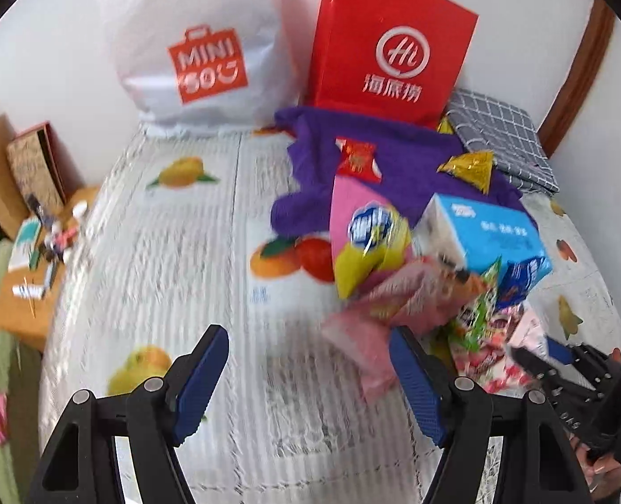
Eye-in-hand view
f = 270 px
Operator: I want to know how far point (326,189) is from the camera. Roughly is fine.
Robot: about 24 cm
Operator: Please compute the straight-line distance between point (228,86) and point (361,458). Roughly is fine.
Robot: about 40 cm
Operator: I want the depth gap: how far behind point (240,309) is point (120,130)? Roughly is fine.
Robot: about 22 cm
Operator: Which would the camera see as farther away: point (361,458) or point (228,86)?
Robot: point (228,86)
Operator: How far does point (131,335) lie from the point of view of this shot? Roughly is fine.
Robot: about 17 cm
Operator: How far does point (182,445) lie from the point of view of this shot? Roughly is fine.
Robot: about 13 cm
